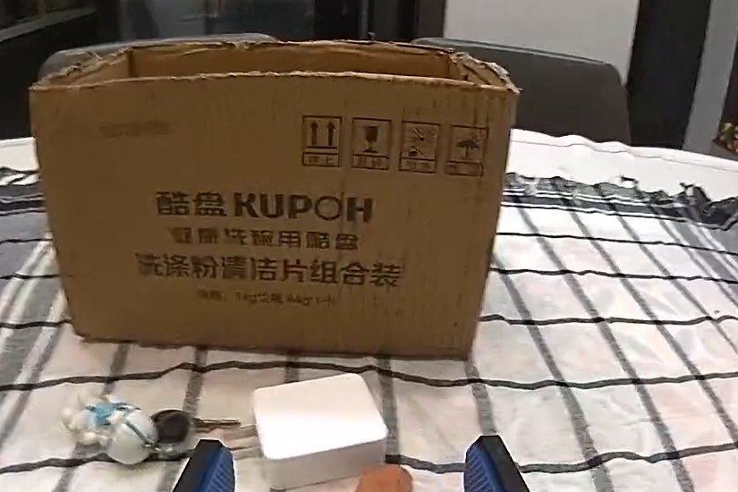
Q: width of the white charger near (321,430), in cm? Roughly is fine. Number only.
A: 6
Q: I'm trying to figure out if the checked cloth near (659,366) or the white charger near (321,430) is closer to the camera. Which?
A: white charger
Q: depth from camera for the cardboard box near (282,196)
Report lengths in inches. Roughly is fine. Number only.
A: 10
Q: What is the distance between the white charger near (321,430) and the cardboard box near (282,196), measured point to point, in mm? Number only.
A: 107
